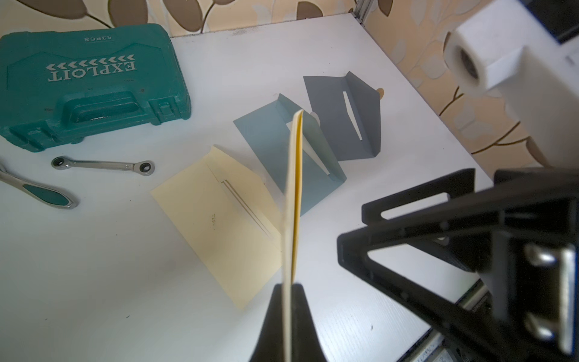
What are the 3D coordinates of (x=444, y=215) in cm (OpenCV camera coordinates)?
(6.5, 1.3, 8.4)

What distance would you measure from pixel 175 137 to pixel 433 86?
66.2 centimetres

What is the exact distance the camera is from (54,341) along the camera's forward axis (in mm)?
236

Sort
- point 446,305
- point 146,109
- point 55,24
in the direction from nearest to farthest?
point 446,305 → point 146,109 → point 55,24

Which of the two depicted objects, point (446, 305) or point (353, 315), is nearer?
point (446, 305)

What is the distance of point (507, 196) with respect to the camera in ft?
0.231

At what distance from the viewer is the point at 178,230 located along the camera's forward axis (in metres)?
0.301

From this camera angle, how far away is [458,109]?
0.528m

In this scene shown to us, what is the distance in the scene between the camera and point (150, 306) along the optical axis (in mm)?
262

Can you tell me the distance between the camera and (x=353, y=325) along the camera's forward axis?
29.3 cm

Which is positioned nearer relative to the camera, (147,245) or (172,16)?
(147,245)

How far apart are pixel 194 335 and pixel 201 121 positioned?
0.318 metres

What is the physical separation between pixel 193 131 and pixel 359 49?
490 mm

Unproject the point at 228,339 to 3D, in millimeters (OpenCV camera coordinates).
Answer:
(-78, 194, 262)

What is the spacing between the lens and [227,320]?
270 mm

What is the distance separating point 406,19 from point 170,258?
781 millimetres

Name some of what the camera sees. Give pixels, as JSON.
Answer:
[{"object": "cream envelope", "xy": [292, 201]}]

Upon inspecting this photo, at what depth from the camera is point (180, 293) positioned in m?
0.273
